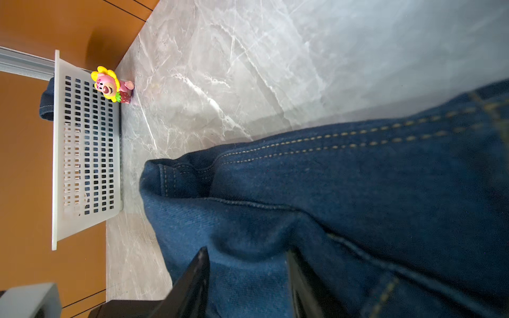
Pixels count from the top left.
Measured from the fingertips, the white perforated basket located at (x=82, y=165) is forty centimetres away.
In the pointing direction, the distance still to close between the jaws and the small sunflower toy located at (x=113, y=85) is twenty-nine centimetres.
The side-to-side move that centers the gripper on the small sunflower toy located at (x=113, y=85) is twenty-five centimetres to the left.
